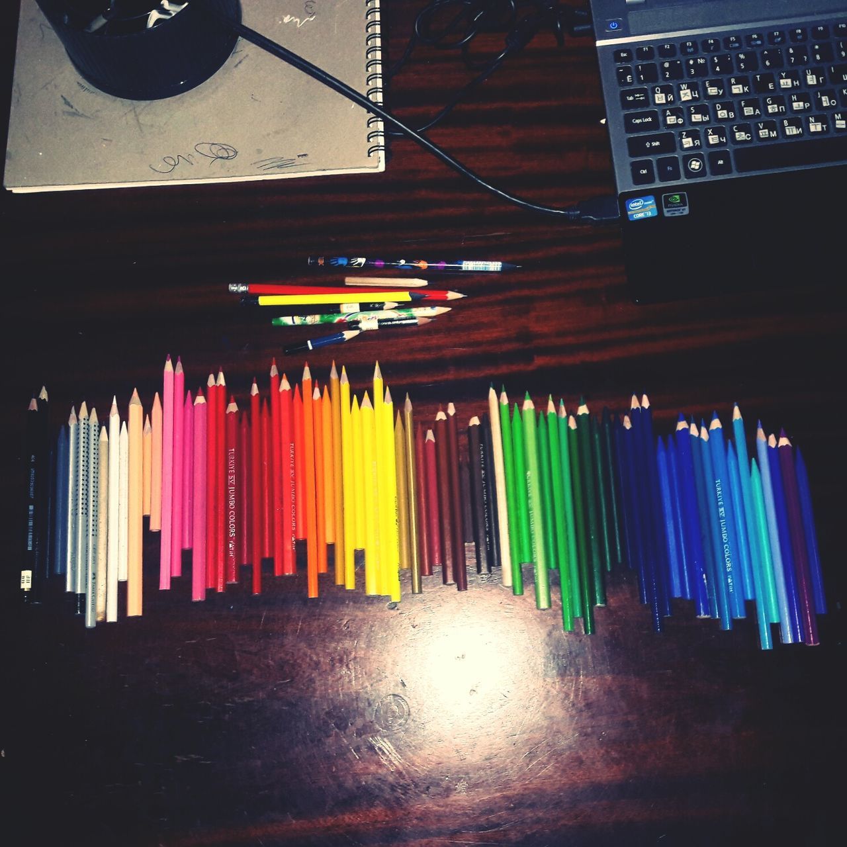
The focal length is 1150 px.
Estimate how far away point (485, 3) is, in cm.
92.8
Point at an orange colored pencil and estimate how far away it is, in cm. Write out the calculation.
Pixel: (309, 486)
Opposite edges: (308, 364), (312, 596)
Apparent span = √((312 - 308)² + (596 - 364)²) = 232 px
Real span ≈ 17.3 cm
Distance from the camera = focal length · real span / apparent span = 1150 · 17.3 / 232 = 85.8 cm
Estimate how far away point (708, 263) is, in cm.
87.4
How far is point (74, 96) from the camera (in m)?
0.925
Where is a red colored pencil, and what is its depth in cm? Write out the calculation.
Pixel: (210, 477)
Opposite edges: (210, 587), (212, 374)
Apparent span = √((212 - 210)² + (587 - 374)²) = 213 px
Real span ≈ 16.0 cm
Distance from the camera = focal length · real span / apparent span = 1150 · 16.0 / 213 = 86.4 cm
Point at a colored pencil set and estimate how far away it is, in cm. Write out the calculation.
Pixel: (417, 499)
Opposite edges: (32, 481), (809, 523)
Apparent span = √((809 - 32)² + (523 - 481)²) = 778 px
Real span ≈ 58.0 cm
Distance from the camera = focal length · real span / apparent span = 1150 · 58.0 / 778 = 85.7 cm
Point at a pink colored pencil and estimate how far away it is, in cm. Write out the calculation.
Pixel: (168, 474)
Opposite edges: (164, 587), (169, 356)
Apparent span = √((169 - 164)² + (587 - 356)²) = 231 px
Real span ≈ 17.5 cm
Distance from the camera = focal length · real span / apparent span = 1150 · 17.5 / 231 = 87.1 cm
